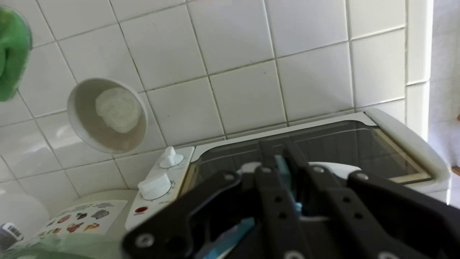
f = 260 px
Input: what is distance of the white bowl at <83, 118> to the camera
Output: It's roughly 427 mm from the lens.
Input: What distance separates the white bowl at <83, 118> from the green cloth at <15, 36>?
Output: They're about 163 mm apart.
